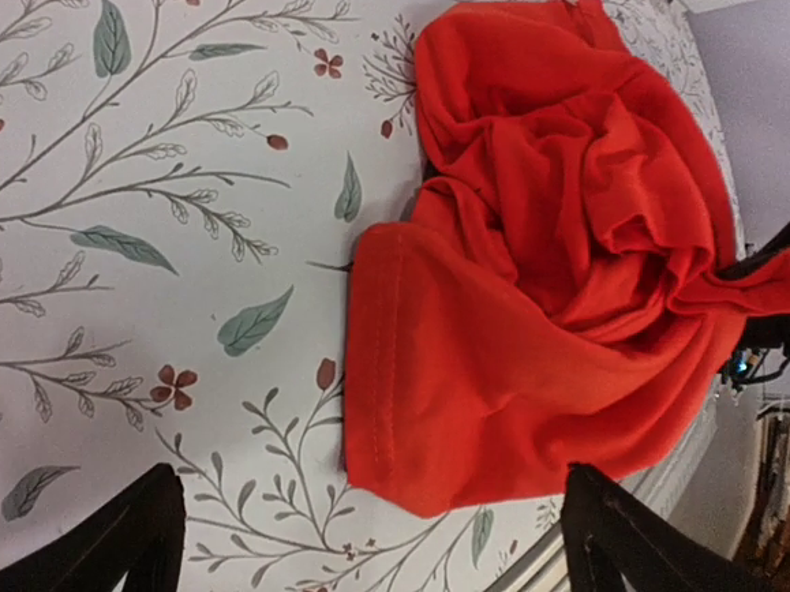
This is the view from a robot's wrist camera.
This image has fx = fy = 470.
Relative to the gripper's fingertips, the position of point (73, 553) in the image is lower.
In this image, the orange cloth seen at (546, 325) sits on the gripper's right.
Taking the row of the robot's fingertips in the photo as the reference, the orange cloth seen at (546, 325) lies above it.
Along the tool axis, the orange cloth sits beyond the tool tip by 59 millimeters.
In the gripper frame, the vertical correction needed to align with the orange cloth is 5 millimeters up.
